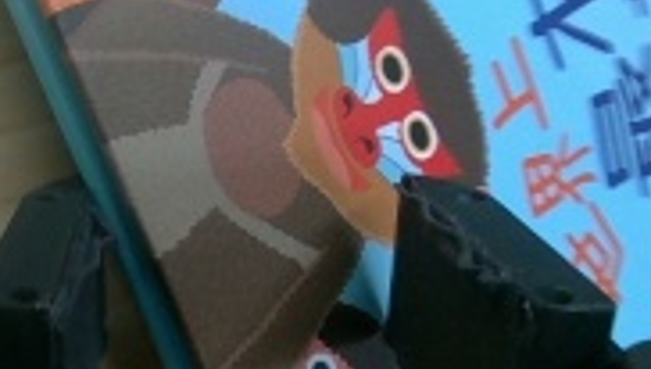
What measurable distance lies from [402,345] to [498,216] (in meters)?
0.022

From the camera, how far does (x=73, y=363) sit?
7.4 cm

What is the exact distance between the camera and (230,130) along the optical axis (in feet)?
0.330

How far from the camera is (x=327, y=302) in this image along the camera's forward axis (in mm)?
107

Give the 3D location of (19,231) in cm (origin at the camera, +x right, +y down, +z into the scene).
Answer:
(-3.3, 0.5, 8.0)

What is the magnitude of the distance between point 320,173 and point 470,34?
50 millimetres

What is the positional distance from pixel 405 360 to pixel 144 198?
41 mm

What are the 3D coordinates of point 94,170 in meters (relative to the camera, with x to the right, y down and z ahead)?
(-0.028, -0.002, 0.091)

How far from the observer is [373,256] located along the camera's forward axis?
0.116 meters

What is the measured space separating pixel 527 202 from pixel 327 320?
58 mm

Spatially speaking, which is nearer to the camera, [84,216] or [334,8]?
[84,216]

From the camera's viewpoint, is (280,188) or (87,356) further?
(280,188)

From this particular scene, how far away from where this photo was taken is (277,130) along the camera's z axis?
0.106 meters

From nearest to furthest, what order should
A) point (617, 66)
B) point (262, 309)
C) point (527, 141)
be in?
point (262, 309) → point (527, 141) → point (617, 66)

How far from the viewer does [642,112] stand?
0.608 feet

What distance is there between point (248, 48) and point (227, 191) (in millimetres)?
20

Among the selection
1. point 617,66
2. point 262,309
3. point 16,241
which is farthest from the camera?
point 617,66

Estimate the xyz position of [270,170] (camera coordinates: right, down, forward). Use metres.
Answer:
(-0.008, -0.002, 0.104)

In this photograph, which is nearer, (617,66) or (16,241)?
(16,241)

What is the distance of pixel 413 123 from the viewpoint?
5.08 inches

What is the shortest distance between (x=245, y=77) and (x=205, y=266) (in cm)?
2.6

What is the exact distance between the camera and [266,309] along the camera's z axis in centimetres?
10.0

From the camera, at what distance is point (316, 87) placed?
0.113 m
